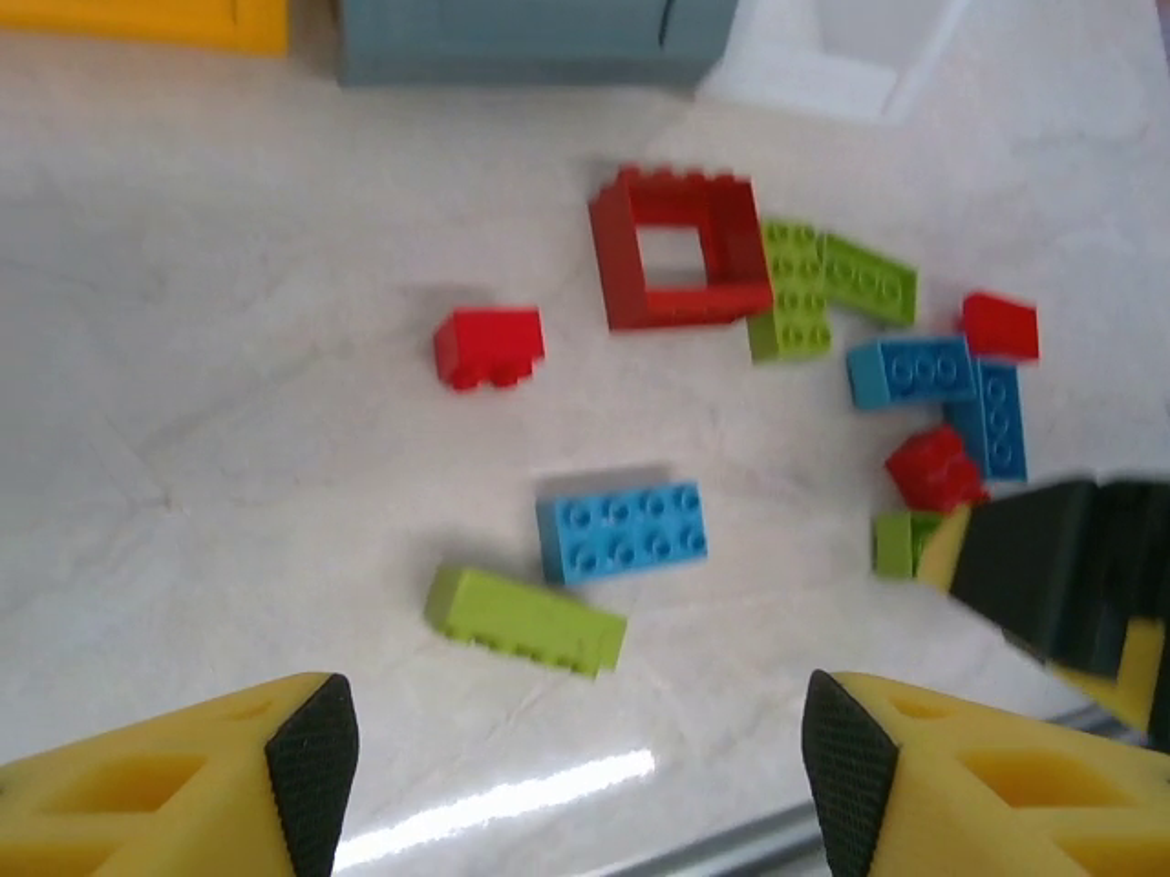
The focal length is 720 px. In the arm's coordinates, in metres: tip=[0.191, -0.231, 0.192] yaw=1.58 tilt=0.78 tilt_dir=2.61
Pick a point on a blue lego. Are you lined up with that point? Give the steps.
Blue lego: at (904, 369)
Going straight down, the gripper lands at: (348, 633)
Offset right in the picture ~ 0.250 m
Offset up in the picture ~ 0.117 m
Picture right, in the arm's axes = (cos(yaw), sin(yaw)) = (cos(1.58), sin(1.58)) = (-0.009, 1.000)
Picture up, in the arm's axes = (-sin(yaw), cos(yaw)) = (-1.000, -0.009)
Move = offset right * picture right + offset up * picture up = 0.250 * (-0.009, 1.000) + 0.117 * (-1.000, -0.009) = (-0.119, 0.249) m
New position = tip + move = (0.191, -0.231) + (-0.119, 0.249) = (0.072, 0.018) m
Length of the move = sqrt((-0.119)**2 + 0.249**2) = 0.276 m
Lined up (within 0.02 m)? 0.276 >= 0.02, so no
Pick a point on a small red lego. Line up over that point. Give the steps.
Small red lego: at (494, 346)
Going straight down, the gripper lands at: (348, 633)
Offset right in the picture ~ 0.038 m
Offset up in the picture ~ 0.097 m
Picture right, in the arm's axes = (cos(yaw), sin(yaw)) = (cos(1.58), sin(1.58)) = (-0.009, 1.000)
Picture up, in the arm's axes = (-sin(yaw), cos(yaw)) = (-1.000, -0.009)
Move = offset right * picture right + offset up * picture up = 0.038 * (-0.009, 1.000) + 0.097 * (-1.000, -0.009) = (-0.097, 0.037) m
New position = tip + move = (0.191, -0.231) + (-0.097, 0.037) = (0.094, -0.194) m
Length of the move = sqrt((-0.097)**2 + 0.037**2) = 0.104 m
Lined up before moving (within 0.02 m)? 0.104 >= 0.02, so no
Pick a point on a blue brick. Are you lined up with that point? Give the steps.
Blue brick: at (627, 530)
Going straight down, the gripper lands at: (348, 633)
Offset right in the picture ~ 0.097 m
Offset up in the picture ~ 0.036 m
Picture right, in the arm's axes = (cos(yaw), sin(yaw)) = (cos(1.58), sin(1.58)) = (-0.009, 1.000)
Picture up, in the arm's axes = (-sin(yaw), cos(yaw)) = (-1.000, -0.009)
Move = offset right * picture right + offset up * picture up = 0.097 * (-0.009, 1.000) + 0.036 * (-1.000, -0.009) = (-0.037, 0.097) m
New position = tip + move = (0.191, -0.231) + (-0.037, 0.097) = (0.154, -0.134) m
Length of the move = sqrt((-0.037)**2 + 0.097**2) = 0.104 m
Lined up (within 0.02 m)? 0.104 >= 0.02, so no
